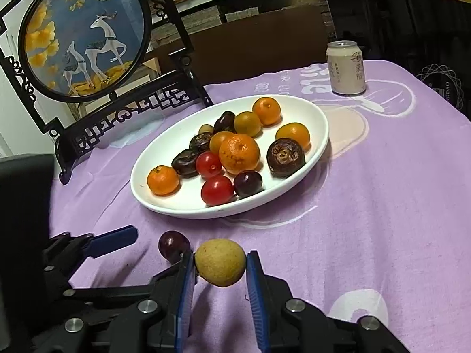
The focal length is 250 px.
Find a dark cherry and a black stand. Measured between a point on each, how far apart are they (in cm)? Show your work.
Dark cherry: at (173, 244), depth ≈ 21.1 cm
Black stand: at (84, 37), depth ≈ 38.2 cm
Difference across the image ≈ 44.7 cm
Depth difference = 38.2 - 21.1 = 17.1 cm
Total distance = √(difference across the image² + depth difference²) = √(44.7² + 17.1²) = 47.9 cm
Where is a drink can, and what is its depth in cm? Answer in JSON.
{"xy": [346, 68], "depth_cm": 33.2}
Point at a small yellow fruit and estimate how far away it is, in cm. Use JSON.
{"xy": [220, 263], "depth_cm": 11.4}
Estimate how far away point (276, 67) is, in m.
1.01
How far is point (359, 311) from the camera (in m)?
0.13
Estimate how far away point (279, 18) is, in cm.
85.9
